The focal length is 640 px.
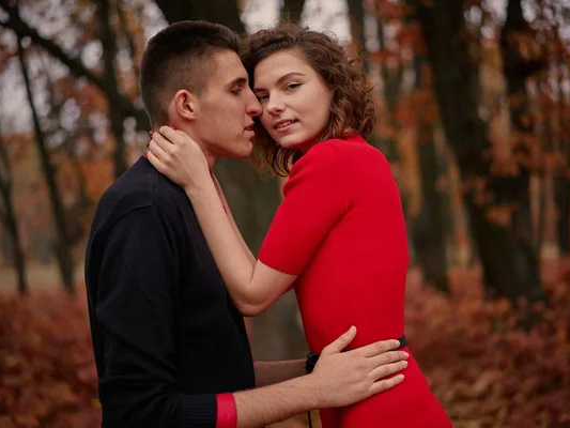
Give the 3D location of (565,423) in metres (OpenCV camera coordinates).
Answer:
(2.22, 1.65, 5.08)

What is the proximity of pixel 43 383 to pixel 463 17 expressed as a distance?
631cm

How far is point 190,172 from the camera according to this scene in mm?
2116

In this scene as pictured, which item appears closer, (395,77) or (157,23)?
(157,23)

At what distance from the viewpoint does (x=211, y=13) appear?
5315 mm

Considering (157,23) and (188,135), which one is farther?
(157,23)

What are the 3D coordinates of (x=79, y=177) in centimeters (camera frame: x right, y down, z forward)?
(-621, -111, 1934)

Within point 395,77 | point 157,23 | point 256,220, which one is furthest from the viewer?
point 395,77

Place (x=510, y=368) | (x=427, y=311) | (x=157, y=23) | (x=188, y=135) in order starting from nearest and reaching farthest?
1. (x=188, y=135)
2. (x=510, y=368)
3. (x=427, y=311)
4. (x=157, y=23)

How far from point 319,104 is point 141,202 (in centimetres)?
91

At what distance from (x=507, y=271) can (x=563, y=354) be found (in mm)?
1328

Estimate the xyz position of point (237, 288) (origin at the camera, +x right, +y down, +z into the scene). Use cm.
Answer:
(-16, 25, 211)

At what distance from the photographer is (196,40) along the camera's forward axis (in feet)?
7.49

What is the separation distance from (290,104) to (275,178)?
11.2 ft

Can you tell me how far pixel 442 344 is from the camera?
8.18 meters

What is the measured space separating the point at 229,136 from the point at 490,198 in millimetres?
5611

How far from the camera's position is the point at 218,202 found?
2.13 metres

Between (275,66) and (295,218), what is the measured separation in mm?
726

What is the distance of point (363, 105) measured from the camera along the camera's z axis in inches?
101

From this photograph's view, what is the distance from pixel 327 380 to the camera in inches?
81.5

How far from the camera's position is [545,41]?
23.7 ft

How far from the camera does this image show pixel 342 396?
6.76ft
